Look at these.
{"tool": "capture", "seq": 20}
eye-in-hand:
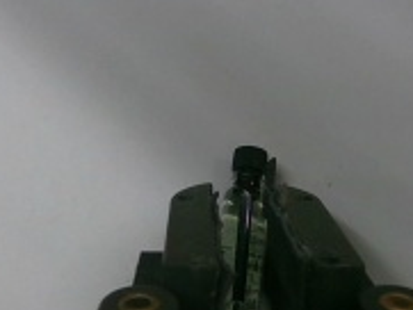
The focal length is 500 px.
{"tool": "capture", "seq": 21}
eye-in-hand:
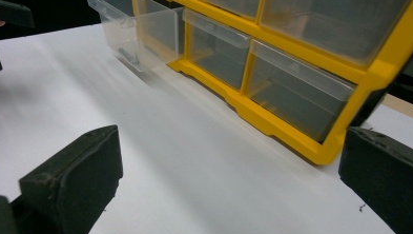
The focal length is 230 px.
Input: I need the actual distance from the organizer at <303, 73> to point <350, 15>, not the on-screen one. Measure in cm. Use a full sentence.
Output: Taking depth into account, the organizer at <303, 73> and point <350, 15> are 5.9cm apart.
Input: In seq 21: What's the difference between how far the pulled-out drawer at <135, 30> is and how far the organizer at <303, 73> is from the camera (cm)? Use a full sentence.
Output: Compared with the organizer at <303, 73>, the pulled-out drawer at <135, 30> is farther from the lens by 7.4cm.
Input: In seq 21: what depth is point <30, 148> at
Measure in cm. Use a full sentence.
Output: Looking through the camera, point <30, 148> is about 25.1cm away.
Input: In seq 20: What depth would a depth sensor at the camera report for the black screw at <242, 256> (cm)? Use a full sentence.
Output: The distance from the camera to the black screw at <242, 256> comes out to 8.7cm.
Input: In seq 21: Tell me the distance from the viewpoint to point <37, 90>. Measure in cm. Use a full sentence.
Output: The estimated depth of point <37, 90> from the camera is 32.6cm.
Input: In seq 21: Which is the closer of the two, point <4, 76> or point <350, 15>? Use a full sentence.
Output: Between point <4, 76> and point <350, 15>, the one that comes first in depth is point <350, 15>.
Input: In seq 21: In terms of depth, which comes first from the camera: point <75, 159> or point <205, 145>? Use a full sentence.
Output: Between point <75, 159> and point <205, 145>, the one closer to the camera is point <75, 159>.
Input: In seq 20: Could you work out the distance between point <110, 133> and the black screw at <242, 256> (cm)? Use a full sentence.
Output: The distance separating point <110, 133> and the black screw at <242, 256> is roughly 5.5cm.
